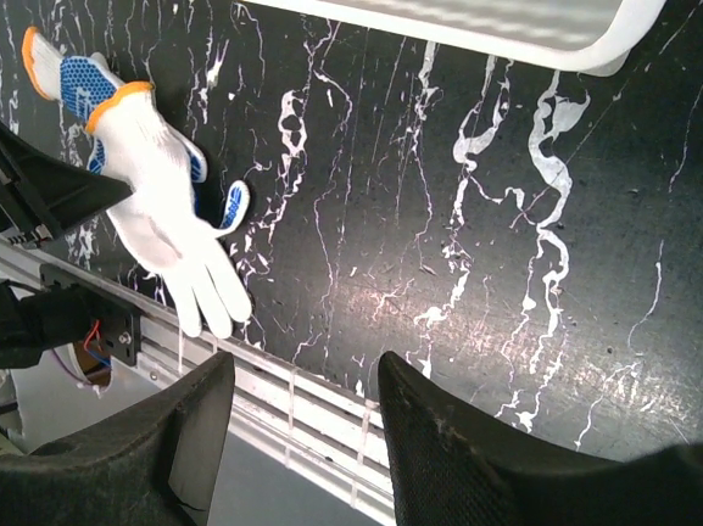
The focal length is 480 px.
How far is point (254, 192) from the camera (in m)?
0.367
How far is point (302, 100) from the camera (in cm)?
32.2
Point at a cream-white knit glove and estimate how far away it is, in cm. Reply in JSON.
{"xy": [140, 151], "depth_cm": 40.1}
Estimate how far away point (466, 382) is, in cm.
29.6
